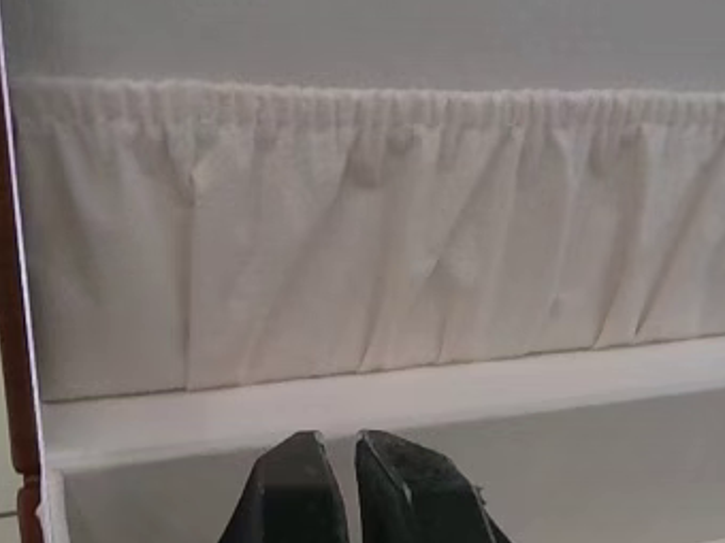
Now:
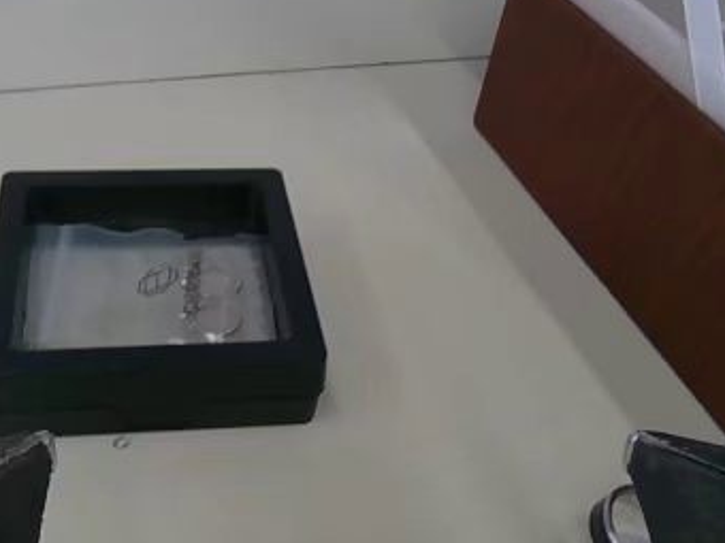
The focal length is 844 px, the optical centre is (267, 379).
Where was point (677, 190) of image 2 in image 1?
out of view
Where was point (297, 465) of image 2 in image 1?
out of view
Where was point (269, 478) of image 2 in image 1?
out of view
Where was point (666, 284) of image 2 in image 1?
out of view
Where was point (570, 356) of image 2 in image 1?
out of view
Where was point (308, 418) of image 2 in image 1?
out of view
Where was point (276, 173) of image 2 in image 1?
out of view
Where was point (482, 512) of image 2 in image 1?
out of view
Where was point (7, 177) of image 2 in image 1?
out of view
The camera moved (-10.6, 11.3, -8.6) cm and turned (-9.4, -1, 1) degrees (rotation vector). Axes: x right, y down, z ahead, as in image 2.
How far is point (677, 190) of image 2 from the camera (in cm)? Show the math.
In image 1: out of view, so can't triangulate
Estimated depth ≈ 18.5 cm
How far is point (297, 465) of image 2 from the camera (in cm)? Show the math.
In image 1: out of view, so can't triangulate
Estimated depth ≈ 17.3 cm
